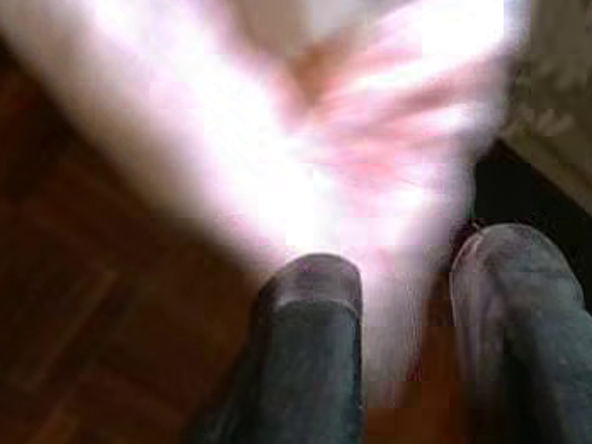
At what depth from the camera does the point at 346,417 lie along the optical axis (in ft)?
0.197

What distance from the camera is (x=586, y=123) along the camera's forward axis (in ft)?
1.685

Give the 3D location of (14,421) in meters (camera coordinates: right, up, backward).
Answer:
(-0.260, -0.185, -0.649)

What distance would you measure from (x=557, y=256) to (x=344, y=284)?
0.108 ft

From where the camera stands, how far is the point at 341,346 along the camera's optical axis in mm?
68

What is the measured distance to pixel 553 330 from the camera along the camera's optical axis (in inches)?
2.64

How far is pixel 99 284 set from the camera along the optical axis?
2.195 feet

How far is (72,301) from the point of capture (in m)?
0.661

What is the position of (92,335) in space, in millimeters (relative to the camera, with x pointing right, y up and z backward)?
(-195, -110, -670)

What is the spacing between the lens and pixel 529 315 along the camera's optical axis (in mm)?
70

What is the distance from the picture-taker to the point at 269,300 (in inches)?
3.14
